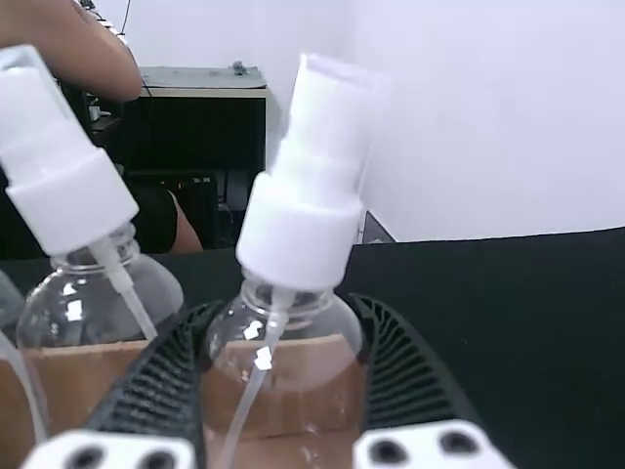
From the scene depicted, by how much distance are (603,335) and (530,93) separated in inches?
20.95

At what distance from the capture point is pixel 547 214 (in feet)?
2.281

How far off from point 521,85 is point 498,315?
21.74 inches

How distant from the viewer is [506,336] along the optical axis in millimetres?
259

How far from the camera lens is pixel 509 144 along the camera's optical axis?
74.7cm

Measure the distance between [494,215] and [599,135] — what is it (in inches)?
9.59

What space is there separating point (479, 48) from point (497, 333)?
26.13 inches

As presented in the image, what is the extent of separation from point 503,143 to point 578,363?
594 millimetres

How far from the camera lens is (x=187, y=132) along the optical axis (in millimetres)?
1596

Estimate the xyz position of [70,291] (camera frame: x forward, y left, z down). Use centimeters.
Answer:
(13.9, 7.3, 1.9)

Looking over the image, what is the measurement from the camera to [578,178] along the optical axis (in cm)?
63.1

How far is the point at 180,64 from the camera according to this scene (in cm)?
169.8

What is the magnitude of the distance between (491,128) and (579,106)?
18.1 cm

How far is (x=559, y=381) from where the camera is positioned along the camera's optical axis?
231mm

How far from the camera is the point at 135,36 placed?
1.655 meters

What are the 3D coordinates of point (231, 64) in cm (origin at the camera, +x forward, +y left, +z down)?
(169.4, 28.4, -63.1)

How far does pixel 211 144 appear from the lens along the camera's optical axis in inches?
64.10

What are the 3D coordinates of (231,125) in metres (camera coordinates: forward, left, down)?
(1.602, 0.269, -0.380)
